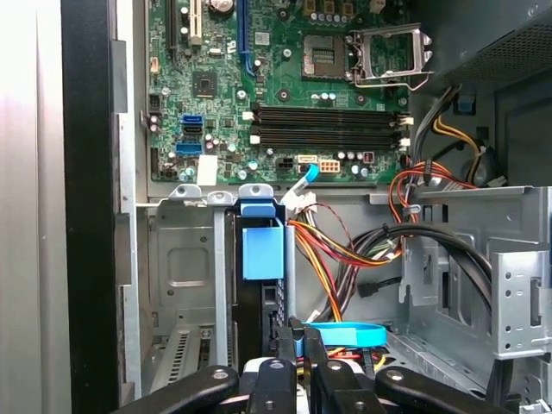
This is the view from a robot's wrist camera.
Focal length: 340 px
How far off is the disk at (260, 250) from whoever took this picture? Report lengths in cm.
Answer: 17.1 centimeters
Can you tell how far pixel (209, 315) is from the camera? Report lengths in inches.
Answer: 12.5 inches
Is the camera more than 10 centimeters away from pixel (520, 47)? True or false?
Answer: true
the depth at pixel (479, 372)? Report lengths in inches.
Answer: 9.8 inches
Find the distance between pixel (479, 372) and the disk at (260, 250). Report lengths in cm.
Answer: 20.2 centimeters
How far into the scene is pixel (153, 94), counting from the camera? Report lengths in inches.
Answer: 11.3 inches
